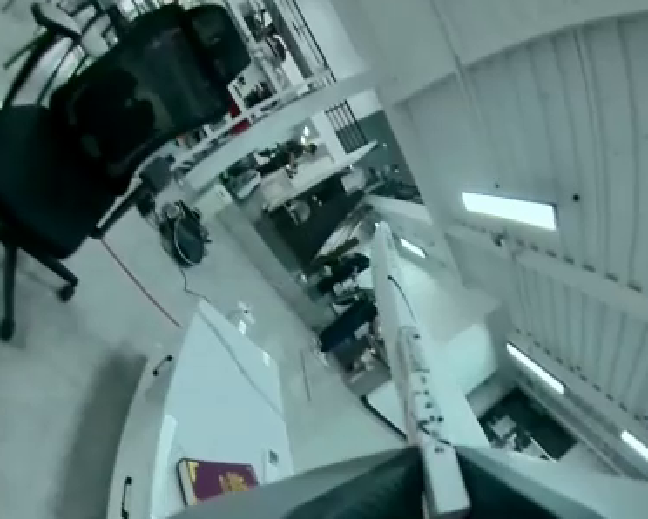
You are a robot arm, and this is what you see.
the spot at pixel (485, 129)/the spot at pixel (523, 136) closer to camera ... spot at pixel (523, 136)
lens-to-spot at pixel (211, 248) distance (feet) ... 9.5
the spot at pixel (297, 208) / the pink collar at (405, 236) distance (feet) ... not found
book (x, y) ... (220, 481)
